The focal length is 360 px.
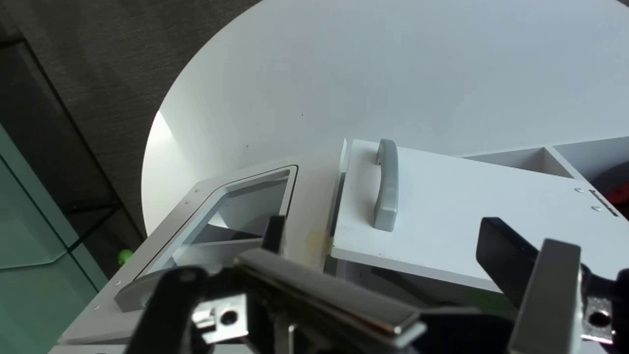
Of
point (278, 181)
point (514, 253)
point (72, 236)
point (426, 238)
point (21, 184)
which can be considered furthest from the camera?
point (72, 236)

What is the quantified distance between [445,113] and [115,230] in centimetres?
172.4

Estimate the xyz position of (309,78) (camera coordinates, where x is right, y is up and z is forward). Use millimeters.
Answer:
(-9, 148, 529)

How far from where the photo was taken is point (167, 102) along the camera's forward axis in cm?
58.7

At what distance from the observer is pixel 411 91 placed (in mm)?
514

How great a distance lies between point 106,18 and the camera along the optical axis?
130.1cm

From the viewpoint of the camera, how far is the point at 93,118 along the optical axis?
151.5 centimetres

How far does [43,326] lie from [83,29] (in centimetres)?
122.1

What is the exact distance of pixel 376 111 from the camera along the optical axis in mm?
536

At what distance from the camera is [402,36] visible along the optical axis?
0.482 metres

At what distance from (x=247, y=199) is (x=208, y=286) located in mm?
413

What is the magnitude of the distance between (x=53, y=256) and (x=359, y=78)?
1435 millimetres

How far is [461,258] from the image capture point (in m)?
0.241

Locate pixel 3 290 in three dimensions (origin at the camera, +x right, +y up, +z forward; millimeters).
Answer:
(-1253, -449, 1447)

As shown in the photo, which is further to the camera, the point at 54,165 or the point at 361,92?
the point at 54,165

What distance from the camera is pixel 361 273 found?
441mm

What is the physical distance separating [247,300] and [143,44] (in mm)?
1461

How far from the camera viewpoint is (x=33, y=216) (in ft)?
4.391

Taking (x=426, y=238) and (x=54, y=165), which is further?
(x=54, y=165)

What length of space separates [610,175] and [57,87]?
1791 mm

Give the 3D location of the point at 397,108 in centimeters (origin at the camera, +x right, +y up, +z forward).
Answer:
(12.0, 10.3, 52.8)

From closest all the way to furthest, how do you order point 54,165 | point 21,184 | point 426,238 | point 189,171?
1. point 426,238
2. point 189,171
3. point 21,184
4. point 54,165

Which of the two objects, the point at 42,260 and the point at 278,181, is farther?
the point at 42,260
